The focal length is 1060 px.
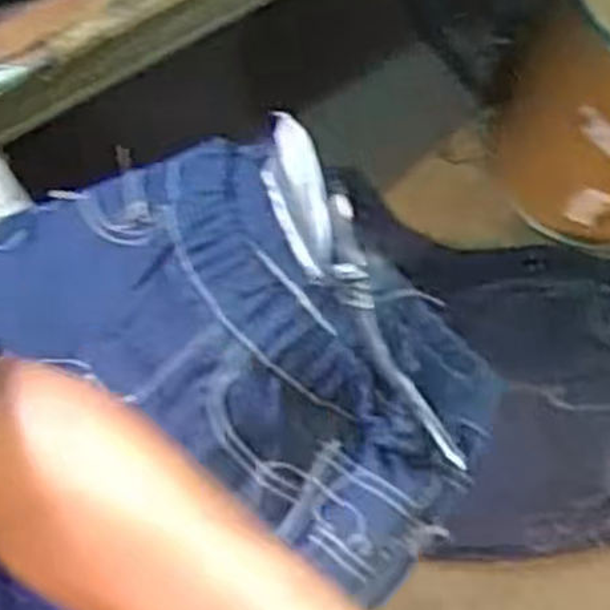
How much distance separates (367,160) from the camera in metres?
1.91

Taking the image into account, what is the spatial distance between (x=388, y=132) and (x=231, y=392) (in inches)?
50.85

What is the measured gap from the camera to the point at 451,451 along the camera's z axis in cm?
63.5

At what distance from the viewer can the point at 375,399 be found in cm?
63.2

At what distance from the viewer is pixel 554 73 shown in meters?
1.59

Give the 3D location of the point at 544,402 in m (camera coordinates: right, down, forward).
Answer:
(0.331, 0.132, 1.511)

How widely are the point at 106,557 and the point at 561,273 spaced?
1373 millimetres

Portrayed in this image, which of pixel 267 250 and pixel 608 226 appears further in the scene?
pixel 608 226

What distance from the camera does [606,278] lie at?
1657 mm

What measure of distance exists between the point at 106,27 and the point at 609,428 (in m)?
0.93

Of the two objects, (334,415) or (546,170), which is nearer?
(334,415)

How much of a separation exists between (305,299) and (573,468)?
944mm

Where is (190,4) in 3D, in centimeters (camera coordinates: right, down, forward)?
(-10.1, -26.7, 91.9)

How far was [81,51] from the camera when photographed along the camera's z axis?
2.888ft

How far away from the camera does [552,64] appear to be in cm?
161.8

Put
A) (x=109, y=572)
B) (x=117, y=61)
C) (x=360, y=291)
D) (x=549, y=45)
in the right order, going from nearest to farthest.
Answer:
(x=109, y=572) < (x=360, y=291) < (x=117, y=61) < (x=549, y=45)

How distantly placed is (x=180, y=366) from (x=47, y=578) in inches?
10.57

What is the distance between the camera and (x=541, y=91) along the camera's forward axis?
5.396 ft

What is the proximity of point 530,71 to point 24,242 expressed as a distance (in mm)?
1145

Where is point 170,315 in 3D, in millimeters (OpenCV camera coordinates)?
(-83, 6, 656)

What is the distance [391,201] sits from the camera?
5.885 ft

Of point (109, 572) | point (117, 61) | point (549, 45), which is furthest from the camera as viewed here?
point (549, 45)

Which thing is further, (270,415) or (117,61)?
(117,61)
